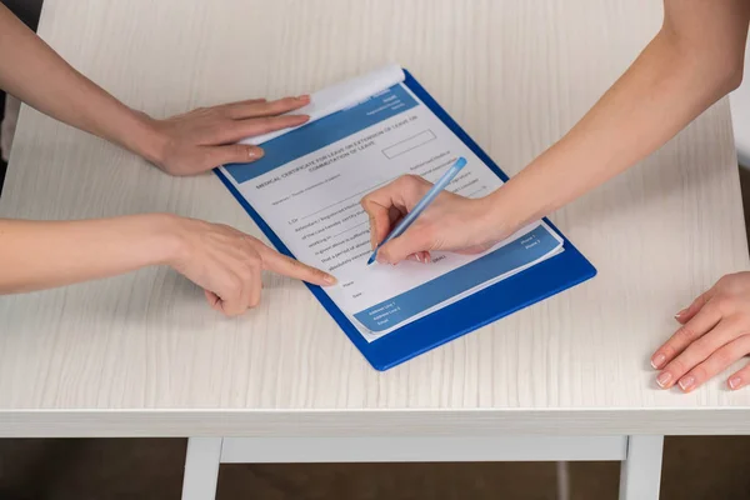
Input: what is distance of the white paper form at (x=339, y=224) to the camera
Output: 1.621 m
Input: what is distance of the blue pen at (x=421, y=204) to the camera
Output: 1.562 m
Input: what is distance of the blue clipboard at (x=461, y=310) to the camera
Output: 1.542 m
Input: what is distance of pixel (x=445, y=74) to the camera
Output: 1.745 m
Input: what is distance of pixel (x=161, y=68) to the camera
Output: 1.773 m
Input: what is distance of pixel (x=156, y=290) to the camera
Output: 1.571 m
